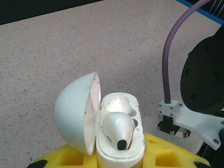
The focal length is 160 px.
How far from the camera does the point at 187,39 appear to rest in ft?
1.656

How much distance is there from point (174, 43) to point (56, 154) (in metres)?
0.492

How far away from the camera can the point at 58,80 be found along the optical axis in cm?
36.4

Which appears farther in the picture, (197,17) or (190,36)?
(197,17)

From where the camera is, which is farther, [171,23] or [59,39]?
[171,23]

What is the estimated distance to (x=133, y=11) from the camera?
589 millimetres

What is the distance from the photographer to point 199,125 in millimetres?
186

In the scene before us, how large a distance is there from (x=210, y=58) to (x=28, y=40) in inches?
17.86

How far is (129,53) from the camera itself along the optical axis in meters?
0.440

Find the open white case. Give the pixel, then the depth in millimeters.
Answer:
(78, 112), 66 millimeters

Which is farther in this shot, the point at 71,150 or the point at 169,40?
the point at 169,40

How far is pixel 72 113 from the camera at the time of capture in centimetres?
6.6

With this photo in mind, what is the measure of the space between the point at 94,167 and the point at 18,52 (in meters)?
0.430

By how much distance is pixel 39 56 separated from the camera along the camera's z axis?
0.408 meters

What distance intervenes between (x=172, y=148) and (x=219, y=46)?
79 mm

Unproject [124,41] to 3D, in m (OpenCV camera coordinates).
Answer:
(0.035, -0.122, 0.471)

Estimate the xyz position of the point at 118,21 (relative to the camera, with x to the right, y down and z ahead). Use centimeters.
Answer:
(2.3, -20.9, 54.1)

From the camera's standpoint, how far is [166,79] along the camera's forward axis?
7.28 inches
